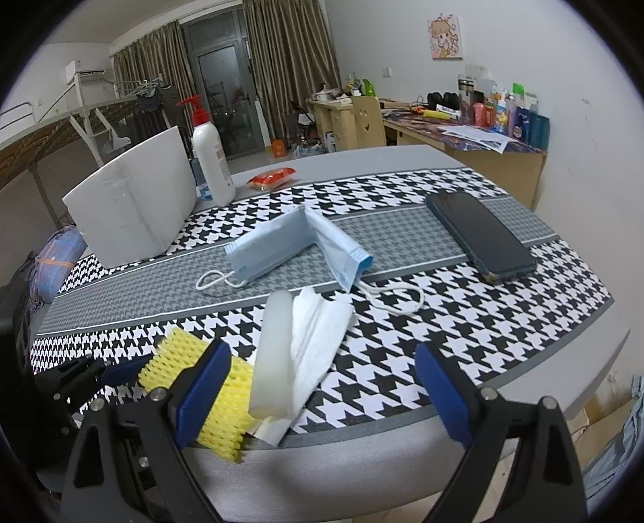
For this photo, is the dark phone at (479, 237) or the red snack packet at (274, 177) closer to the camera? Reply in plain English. Weighing the dark phone at (479, 237) against the red snack packet at (274, 177) for camera distance, the nearer is the dark phone.
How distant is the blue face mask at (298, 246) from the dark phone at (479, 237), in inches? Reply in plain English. The dark phone at (479, 237) and the blue face mask at (298, 246) are 7.6 inches apart.
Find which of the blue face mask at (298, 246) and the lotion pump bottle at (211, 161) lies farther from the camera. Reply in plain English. Between the blue face mask at (298, 246) and the lotion pump bottle at (211, 161), the greater distance from the camera belongs to the lotion pump bottle.
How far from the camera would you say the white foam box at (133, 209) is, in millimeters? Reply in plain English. The estimated depth of the white foam box at (133, 209) from the camera is 248 millimeters.
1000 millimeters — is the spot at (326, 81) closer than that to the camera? no
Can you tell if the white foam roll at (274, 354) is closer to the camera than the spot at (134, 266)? yes
